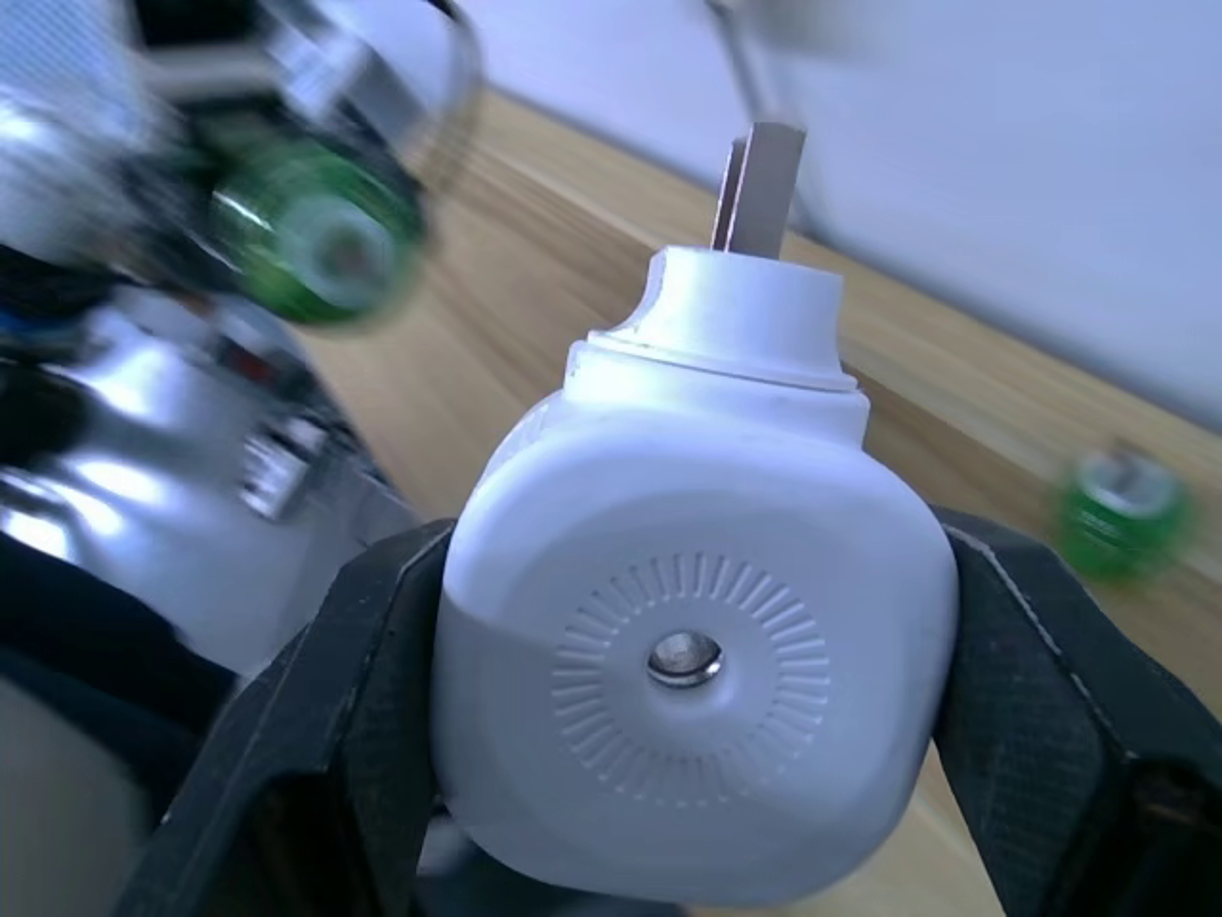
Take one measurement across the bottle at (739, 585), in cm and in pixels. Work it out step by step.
Physical size ≈ 5.4 cm
Opposite edges: (457, 529), (953, 628)
Apparent size = √((953 - 457)² + (628 - 529)²) = 506 px
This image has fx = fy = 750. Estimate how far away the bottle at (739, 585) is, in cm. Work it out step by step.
Depth = focal length × physical size / apparent size = 750 × 5.4 / 506 = 8.0 cm
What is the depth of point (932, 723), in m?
0.083
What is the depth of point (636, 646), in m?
0.078
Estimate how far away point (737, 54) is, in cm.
36.9
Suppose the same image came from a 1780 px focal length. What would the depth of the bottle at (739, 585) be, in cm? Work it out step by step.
Depth = focal length × physical size / apparent size = 1780 × 5.4 / 506 = 19.0 cm
